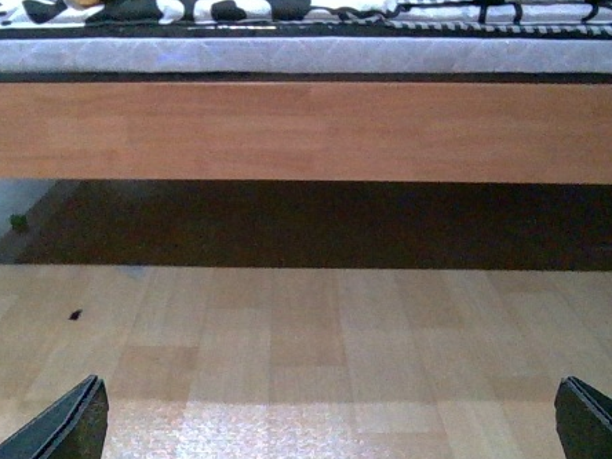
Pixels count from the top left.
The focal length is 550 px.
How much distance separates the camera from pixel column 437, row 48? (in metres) 0.914 metres
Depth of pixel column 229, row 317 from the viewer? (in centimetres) 105.2 centimetres
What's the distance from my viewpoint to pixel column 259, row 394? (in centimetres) 87.6 centimetres
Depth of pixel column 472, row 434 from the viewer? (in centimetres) 81.0 centimetres
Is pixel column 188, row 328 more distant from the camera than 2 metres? no
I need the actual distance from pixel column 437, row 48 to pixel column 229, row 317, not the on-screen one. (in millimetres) 600 millimetres
